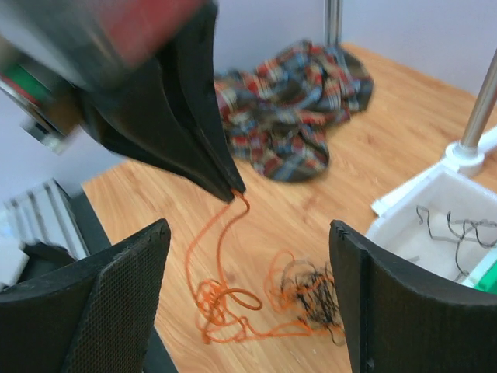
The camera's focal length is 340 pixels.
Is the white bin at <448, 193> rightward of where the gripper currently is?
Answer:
yep
